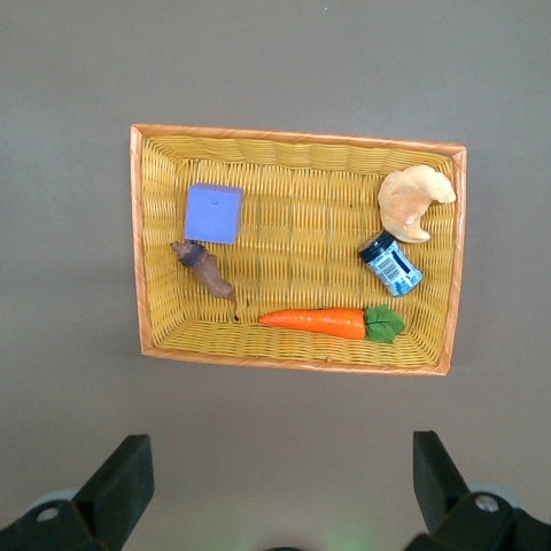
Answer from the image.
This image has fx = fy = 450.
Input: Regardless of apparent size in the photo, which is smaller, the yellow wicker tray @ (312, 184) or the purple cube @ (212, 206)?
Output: The purple cube.
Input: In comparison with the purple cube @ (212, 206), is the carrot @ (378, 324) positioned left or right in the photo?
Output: Right.
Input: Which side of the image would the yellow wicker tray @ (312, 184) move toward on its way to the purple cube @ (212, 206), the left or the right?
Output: Left.
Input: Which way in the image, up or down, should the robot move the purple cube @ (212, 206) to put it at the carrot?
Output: Down.
